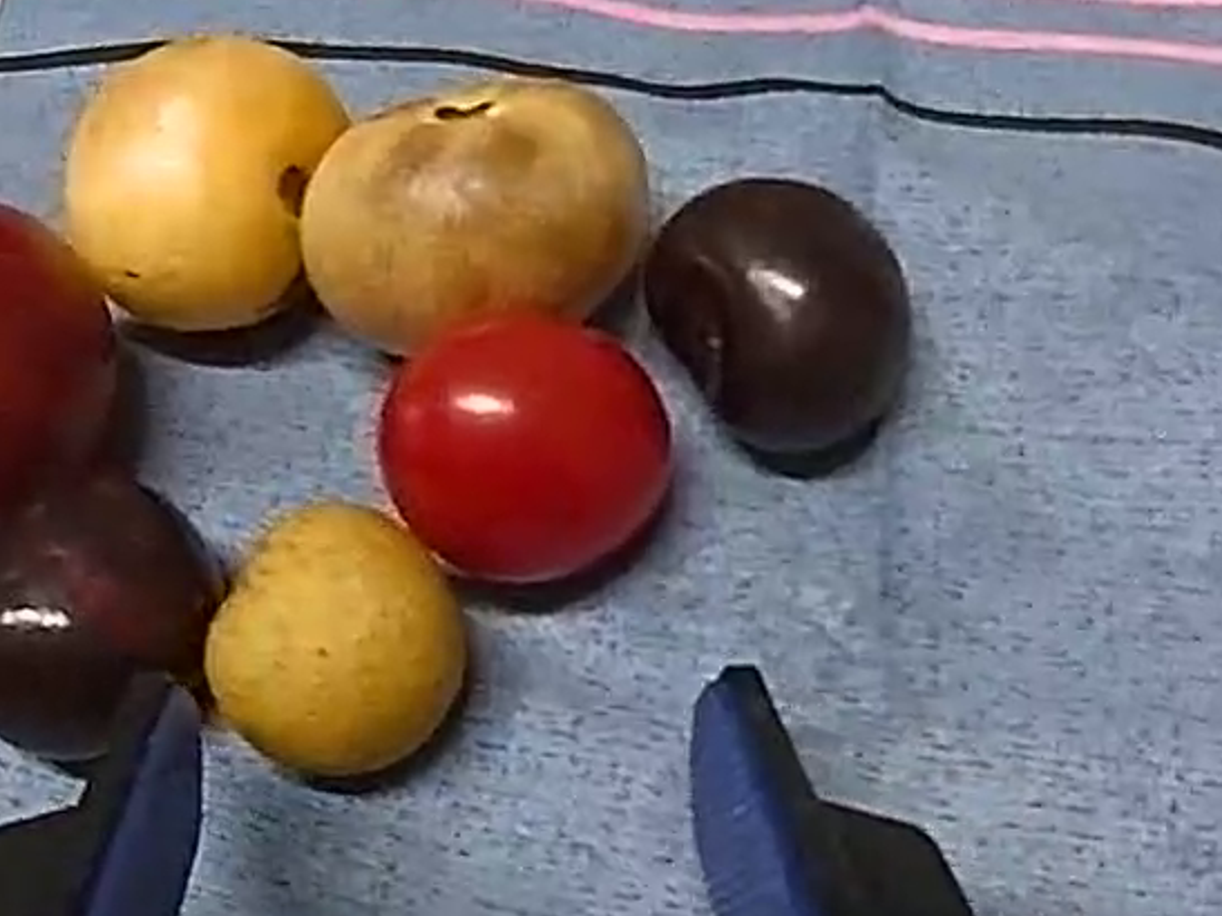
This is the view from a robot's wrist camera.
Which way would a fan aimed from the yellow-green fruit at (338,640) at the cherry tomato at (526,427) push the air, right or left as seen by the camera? right
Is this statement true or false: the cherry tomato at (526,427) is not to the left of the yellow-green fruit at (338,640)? true
